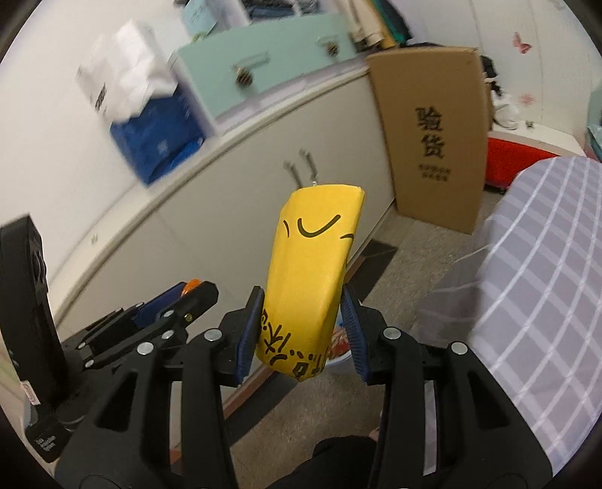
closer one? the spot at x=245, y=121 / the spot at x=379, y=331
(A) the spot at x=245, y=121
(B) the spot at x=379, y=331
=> B
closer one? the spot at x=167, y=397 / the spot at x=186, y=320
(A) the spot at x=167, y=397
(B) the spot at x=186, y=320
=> A
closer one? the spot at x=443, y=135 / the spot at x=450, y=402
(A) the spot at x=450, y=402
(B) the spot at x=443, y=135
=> A
